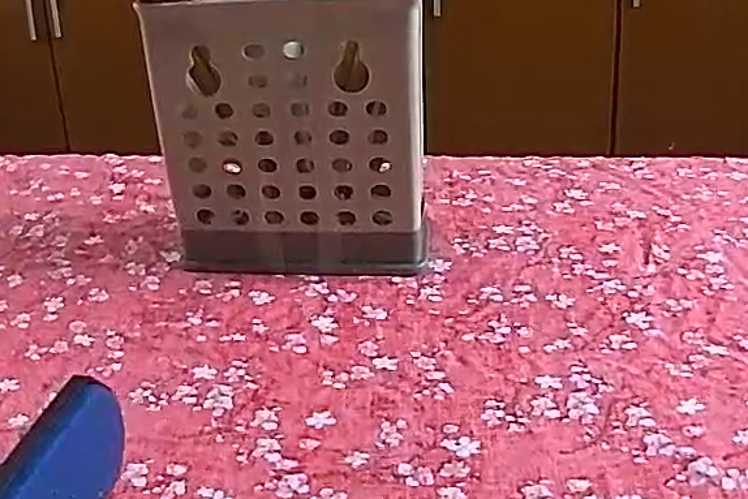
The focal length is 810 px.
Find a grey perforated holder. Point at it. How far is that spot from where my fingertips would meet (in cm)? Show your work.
Where the fingertips would meet: at (465, 368), depth ≈ 12.9 cm
Grey perforated holder: at (289, 108), depth ≈ 36.7 cm
Forward = object depth - fingertip depth = 36.7 - 12.9 = 23.8 cm
Right of the fingertips ≈ -7.9 cm
Down from the fingertips ≈ -5.4 cm
Total distance = sqrt(forward^2 + right^2 + down^2) = sqrt(23.8^2 + (-7.9)^2 + (-5.4)^2) = 25.7 cm
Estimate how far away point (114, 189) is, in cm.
48.7
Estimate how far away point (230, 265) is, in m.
0.402
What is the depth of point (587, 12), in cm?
152.7
